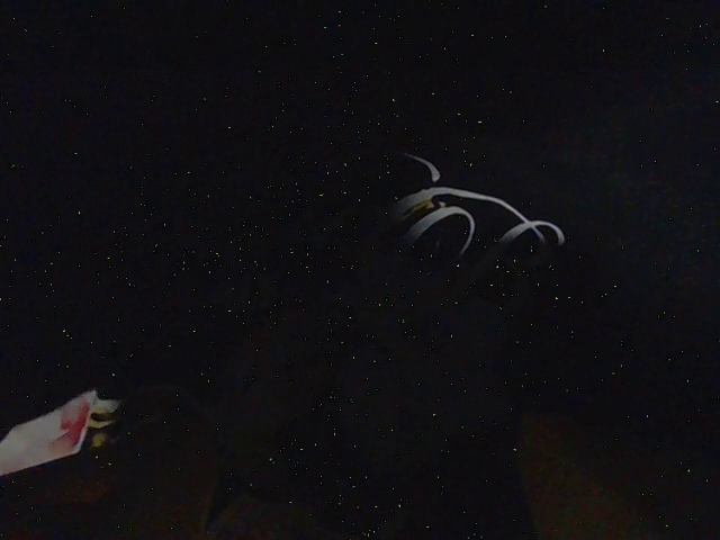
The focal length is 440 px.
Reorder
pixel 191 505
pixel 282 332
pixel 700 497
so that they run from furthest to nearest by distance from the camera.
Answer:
pixel 282 332
pixel 191 505
pixel 700 497

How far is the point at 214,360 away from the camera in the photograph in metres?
0.102

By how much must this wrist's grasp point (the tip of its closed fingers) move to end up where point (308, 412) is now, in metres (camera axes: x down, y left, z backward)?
(-0.004, 0.013, -0.004)

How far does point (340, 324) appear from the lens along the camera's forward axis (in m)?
0.104

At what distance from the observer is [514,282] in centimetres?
10.8

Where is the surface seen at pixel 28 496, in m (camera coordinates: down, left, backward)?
(0.032, 0.048, -0.063)

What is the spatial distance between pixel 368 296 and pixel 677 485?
0.067 m

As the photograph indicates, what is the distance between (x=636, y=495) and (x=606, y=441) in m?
0.015

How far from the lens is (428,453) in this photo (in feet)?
0.309

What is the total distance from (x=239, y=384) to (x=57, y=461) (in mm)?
36

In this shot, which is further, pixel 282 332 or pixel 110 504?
pixel 282 332

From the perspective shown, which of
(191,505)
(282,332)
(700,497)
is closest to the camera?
(700,497)

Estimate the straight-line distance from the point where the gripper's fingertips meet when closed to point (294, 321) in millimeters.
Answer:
31

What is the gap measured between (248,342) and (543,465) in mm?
68

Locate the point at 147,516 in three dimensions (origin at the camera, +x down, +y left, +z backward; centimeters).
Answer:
(3.8, 3.3, -6.7)

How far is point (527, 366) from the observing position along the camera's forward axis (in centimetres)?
10.1

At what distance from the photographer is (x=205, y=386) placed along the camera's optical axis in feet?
0.328

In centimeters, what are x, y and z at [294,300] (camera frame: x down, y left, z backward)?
(0.7, 1.6, -10.7)

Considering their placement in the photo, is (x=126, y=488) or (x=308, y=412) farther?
(x=308, y=412)

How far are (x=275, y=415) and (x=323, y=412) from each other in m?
0.011

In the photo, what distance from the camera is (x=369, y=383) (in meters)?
0.099

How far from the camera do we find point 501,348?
102mm

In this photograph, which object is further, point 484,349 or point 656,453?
point 484,349

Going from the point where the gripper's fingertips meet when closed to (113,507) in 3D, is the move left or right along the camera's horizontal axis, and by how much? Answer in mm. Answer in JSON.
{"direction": "left", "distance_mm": 35}

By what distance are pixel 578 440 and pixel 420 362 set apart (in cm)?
3.6

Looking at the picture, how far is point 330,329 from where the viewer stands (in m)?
0.104
